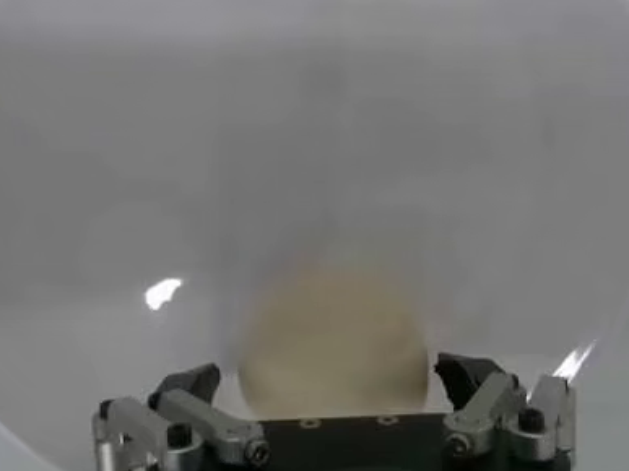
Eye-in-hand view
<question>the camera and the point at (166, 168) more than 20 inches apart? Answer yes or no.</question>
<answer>no</answer>
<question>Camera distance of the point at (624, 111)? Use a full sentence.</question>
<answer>The camera is separated from the point at (624, 111) by 9.5 inches.</answer>
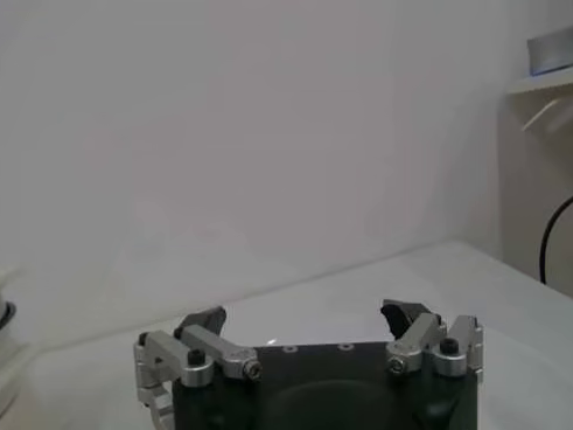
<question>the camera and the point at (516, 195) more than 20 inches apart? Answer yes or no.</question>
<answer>yes</answer>
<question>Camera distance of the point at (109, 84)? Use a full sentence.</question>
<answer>The camera is separated from the point at (109, 84) by 21.1 inches.</answer>
